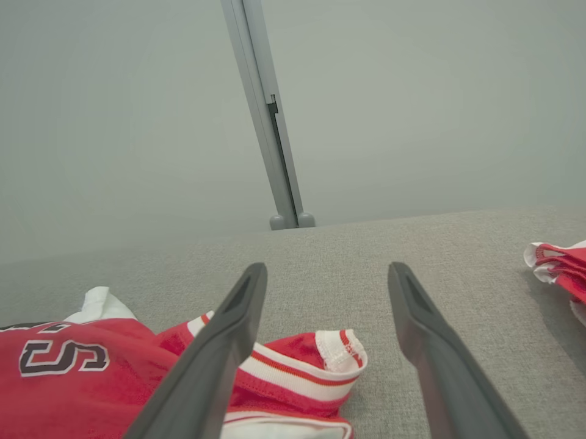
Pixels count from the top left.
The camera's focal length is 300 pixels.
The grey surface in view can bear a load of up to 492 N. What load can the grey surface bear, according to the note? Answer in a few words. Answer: Up to 492 N
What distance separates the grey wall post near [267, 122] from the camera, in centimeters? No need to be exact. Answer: 67
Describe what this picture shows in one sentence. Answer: A gripper's two dark fingers reach over a grey surface with a red and white jersey on the left, another piece of red and white cloth at the right edge, and a grey post against a pale wall behind.
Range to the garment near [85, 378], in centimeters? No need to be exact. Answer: 18
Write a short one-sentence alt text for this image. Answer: A red jersey with white trim and dark lettering lies crumpled on a grey surface near a gripper.
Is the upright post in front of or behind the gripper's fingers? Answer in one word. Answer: Behind
